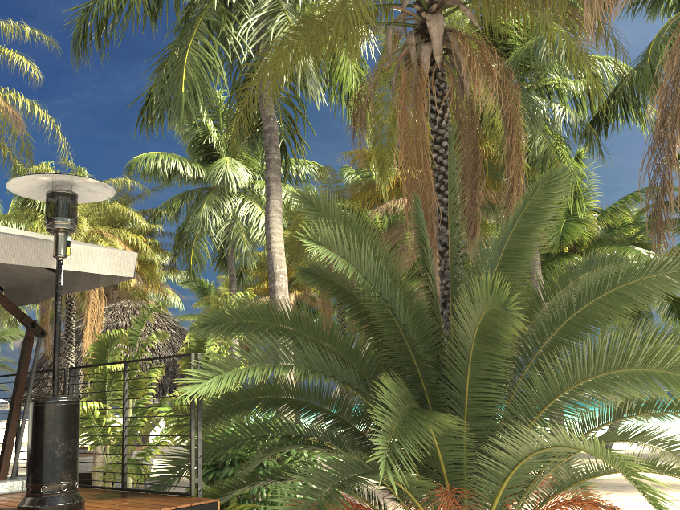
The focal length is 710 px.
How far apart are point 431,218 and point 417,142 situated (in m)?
0.93

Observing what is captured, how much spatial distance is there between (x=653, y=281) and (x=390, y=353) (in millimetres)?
2286

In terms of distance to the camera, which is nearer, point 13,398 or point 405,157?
point 13,398

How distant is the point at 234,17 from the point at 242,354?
32.4 ft

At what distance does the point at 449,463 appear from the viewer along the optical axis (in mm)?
5601

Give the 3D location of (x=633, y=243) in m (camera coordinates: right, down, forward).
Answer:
(11.97, -0.46, 28.66)

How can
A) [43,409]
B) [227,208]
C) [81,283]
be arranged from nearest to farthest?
[43,409], [81,283], [227,208]

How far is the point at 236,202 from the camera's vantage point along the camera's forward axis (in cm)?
3051

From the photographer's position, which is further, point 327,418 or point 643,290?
point 327,418

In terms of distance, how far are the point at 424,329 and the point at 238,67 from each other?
11.8 metres

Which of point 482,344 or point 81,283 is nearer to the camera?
point 482,344

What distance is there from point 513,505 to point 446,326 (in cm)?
302

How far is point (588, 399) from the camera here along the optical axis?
5400mm

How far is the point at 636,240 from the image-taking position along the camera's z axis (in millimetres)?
27991

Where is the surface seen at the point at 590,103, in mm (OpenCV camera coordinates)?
(7864, -4763, 22169)

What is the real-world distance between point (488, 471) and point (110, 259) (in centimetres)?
354

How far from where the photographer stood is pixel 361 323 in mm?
7198

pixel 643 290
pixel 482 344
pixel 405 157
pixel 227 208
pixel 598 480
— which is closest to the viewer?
pixel 482 344

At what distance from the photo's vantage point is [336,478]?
488 cm

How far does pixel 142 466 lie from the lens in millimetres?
12598

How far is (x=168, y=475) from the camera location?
514 cm

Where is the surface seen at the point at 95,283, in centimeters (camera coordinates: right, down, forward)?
(-214, 25, 628)

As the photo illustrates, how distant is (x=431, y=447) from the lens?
5629 millimetres
